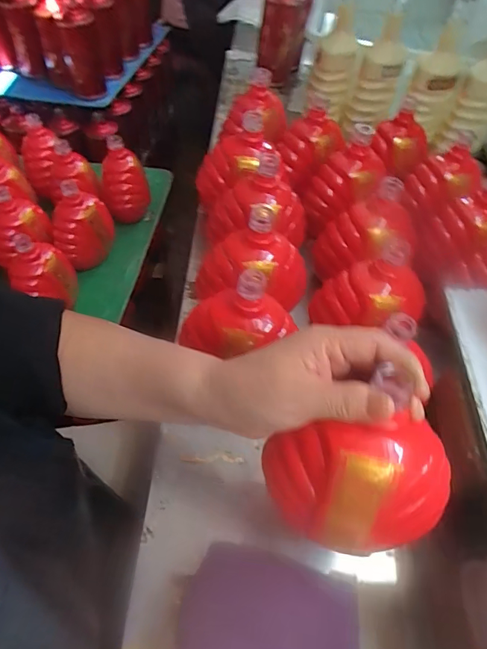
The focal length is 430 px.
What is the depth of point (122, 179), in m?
0.82
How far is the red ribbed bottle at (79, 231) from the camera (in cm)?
76.9
